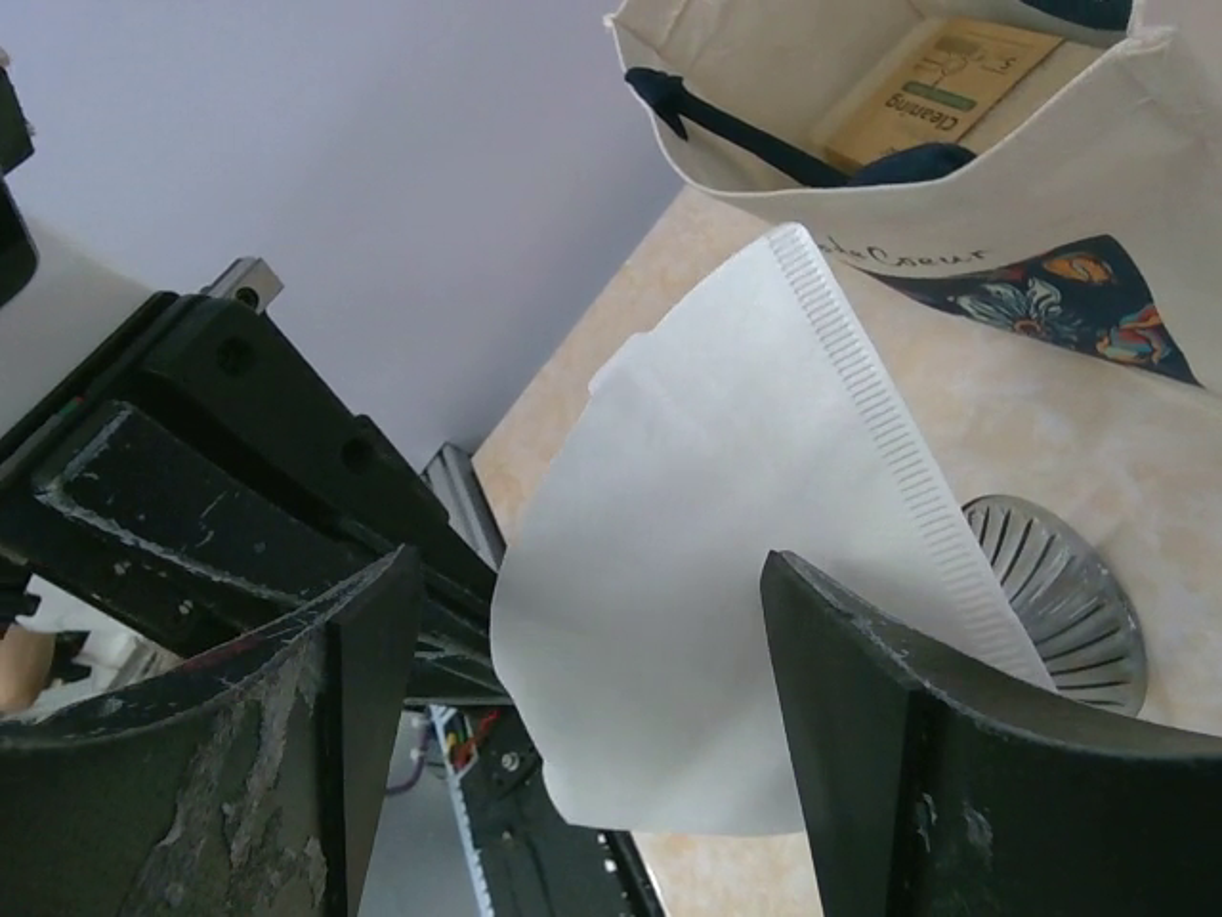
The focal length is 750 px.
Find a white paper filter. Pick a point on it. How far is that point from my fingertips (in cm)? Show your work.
Where the fingertips would meet: at (591, 566), depth ≈ 14.9 cm
White paper filter: at (749, 430), depth ≈ 14.6 cm
Ahead = object depth - fingertip depth = 14.6 - 14.9 = -0.3 cm
Right of the fingertips ≈ 3.1 cm
Down from the fingertips ≈ -2.7 cm
Total distance = sqrt(ahead^2 + right^2 + down^2) = sqrt((-0.3)^2 + 3.1^2 + (-2.7)^2) = 4.1 cm
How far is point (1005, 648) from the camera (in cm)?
12.9
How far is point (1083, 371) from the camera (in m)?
0.401
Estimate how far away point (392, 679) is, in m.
0.125
